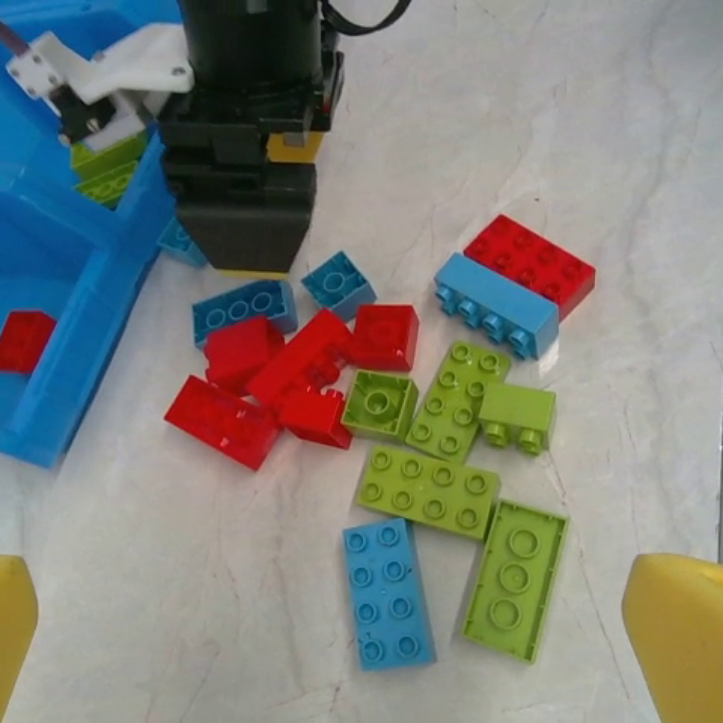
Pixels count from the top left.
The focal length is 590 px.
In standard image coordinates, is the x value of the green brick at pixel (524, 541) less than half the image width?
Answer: no
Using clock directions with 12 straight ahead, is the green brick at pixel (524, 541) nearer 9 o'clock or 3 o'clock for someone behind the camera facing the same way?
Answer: 3 o'clock
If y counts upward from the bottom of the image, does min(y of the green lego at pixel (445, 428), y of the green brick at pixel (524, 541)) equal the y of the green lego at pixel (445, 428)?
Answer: no
